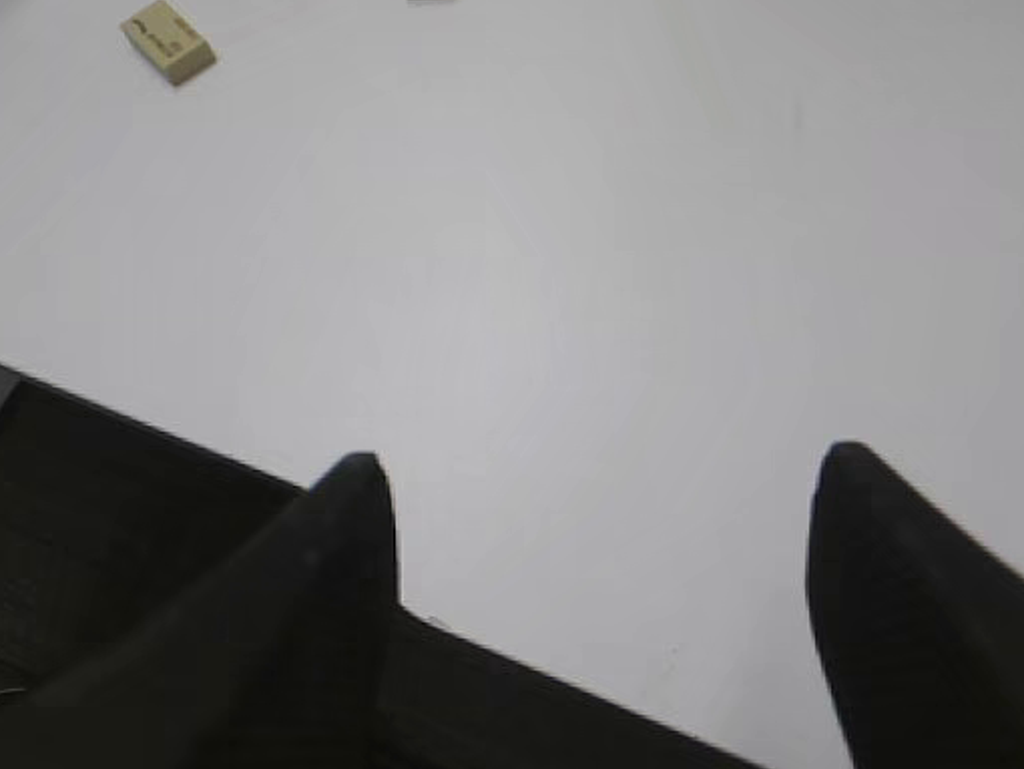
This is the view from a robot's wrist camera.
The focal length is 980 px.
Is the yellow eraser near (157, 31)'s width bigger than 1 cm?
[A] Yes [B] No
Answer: [A]
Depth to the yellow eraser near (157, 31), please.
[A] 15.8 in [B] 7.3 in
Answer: [A]
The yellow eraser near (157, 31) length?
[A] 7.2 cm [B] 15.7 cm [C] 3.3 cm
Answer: [C]
